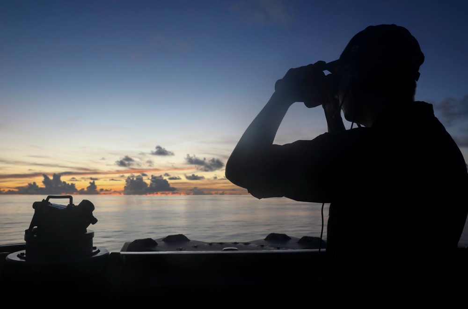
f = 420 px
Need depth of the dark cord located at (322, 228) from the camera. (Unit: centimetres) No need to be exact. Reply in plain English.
It's roughly 107 cm from the lens.
